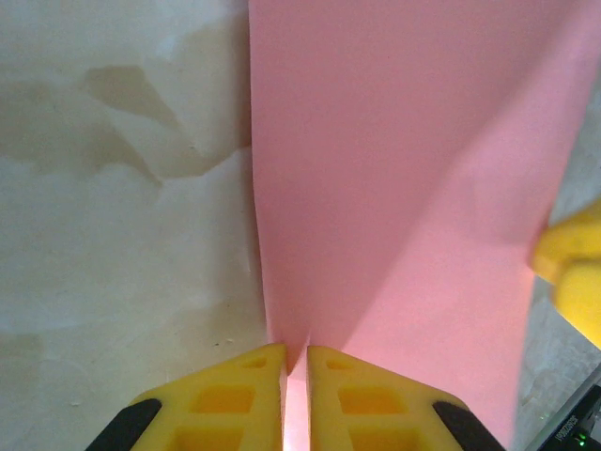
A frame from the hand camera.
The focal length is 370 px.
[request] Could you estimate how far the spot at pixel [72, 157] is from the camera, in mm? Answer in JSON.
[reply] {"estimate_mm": 59}
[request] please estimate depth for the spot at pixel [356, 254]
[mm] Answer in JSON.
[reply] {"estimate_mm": 104}
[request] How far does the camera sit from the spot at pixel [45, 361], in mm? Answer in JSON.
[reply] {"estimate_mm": 66}
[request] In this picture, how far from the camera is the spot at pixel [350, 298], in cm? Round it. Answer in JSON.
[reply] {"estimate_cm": 11}
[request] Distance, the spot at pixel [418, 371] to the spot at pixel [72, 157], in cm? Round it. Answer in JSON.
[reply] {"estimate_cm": 14}
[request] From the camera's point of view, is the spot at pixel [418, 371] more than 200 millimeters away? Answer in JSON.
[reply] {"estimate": false}
